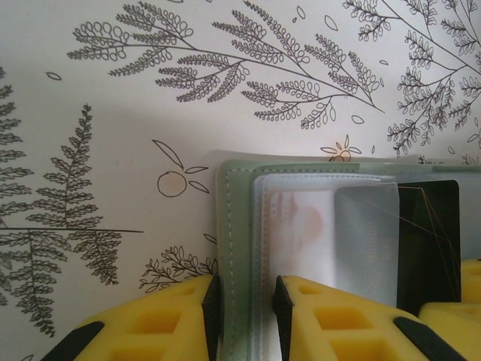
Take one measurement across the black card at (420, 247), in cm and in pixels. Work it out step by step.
Physical size ≈ 2.3 cm
Edge pixels: (399, 247), (459, 247)
Size in pixels = 459 - 399 = 60 px
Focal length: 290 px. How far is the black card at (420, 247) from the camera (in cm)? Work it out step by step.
Depth = focal length × physical size / size in pixels = 290 × 2.3 / 60 = 11.1 cm
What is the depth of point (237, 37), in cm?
9.3
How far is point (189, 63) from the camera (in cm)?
8.7
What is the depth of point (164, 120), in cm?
8.5
